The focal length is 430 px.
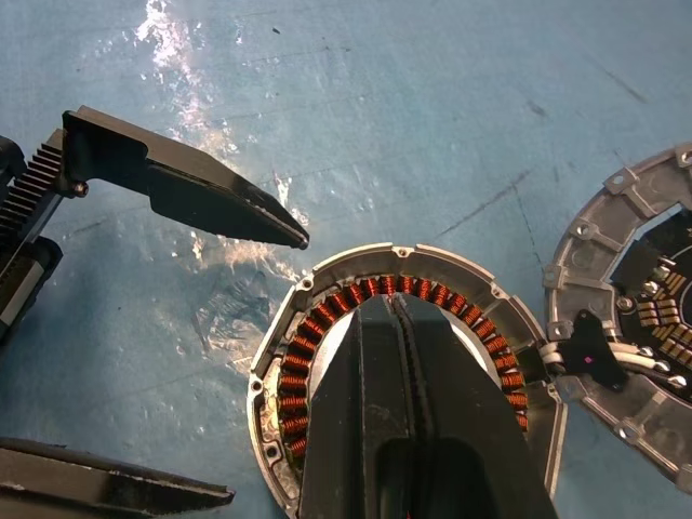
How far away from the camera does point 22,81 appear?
19.3 cm

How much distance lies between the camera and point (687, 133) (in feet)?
0.816

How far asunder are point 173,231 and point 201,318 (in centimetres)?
3.8

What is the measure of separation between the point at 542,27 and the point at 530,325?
0.730ft

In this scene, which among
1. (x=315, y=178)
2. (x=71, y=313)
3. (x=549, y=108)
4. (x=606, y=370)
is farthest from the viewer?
(x=549, y=108)

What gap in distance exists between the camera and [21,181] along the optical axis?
4.89 inches

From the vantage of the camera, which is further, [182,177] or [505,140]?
[505,140]

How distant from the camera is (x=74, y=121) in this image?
0.406 feet

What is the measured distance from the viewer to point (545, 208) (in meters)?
0.212

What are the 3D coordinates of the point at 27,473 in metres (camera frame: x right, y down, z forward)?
(-0.060, 0.041, 0.081)

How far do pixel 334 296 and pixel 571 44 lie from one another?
24.4cm

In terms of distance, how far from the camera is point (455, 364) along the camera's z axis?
2.86 inches

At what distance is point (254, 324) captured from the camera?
16.9cm

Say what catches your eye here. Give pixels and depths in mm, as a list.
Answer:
- black plug (584, 356): 129 mm

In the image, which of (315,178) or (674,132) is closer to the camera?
(315,178)

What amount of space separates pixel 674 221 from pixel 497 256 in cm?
7.8

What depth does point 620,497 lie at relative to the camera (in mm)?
155

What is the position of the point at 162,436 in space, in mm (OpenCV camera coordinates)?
(-62, 61, 148)
